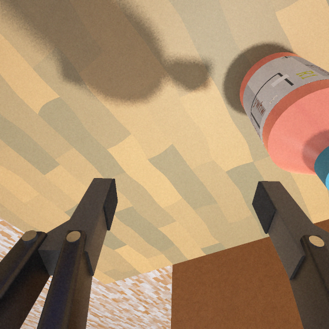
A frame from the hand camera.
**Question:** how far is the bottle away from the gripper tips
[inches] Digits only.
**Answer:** 3.3

